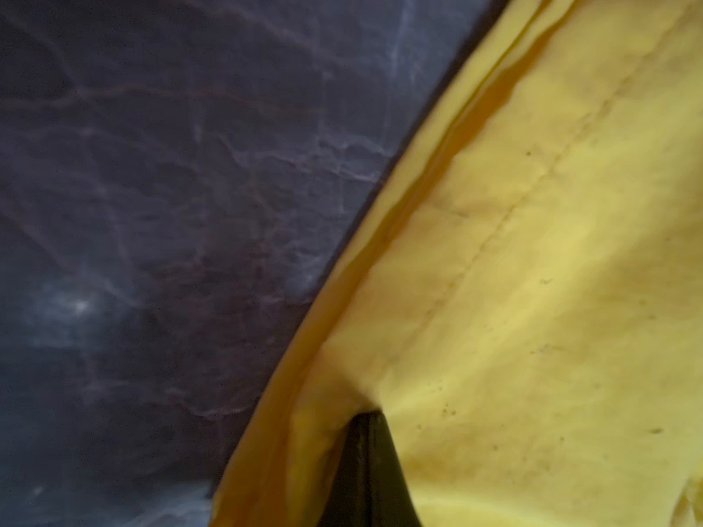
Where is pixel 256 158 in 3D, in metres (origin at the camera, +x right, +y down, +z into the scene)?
(-0.019, -0.020, 0.062)

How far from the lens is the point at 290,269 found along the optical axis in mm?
72

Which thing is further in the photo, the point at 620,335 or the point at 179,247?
the point at 620,335

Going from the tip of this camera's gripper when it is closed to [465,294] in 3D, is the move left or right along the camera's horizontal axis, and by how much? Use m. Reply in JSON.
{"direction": "right", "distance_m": 0.028}

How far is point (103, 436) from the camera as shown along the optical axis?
0.071 metres

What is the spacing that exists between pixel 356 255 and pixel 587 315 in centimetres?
7.4

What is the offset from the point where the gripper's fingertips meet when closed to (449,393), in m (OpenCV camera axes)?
(0.027, -0.011, 0.001)

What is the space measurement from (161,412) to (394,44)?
95mm

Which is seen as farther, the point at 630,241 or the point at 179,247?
the point at 630,241

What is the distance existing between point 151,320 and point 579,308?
0.373ft

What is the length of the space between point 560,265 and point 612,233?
18 mm

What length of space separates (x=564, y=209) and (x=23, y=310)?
122mm

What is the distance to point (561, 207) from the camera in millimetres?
78

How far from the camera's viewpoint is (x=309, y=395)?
81 mm

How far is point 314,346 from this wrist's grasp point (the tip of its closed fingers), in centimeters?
3.6

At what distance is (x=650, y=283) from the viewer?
0.086m

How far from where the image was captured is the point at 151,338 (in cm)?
6.7

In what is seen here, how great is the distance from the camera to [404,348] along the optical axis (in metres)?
0.085

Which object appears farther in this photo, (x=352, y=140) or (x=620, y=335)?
(x=620, y=335)

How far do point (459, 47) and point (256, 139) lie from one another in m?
0.050

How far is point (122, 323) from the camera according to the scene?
0.210 feet

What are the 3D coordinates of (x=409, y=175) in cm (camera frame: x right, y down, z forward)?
(1.5, -2.1, 7.3)

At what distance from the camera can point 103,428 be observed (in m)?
0.070

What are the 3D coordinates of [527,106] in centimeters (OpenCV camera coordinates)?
(4.4, -3.6, 7.1)
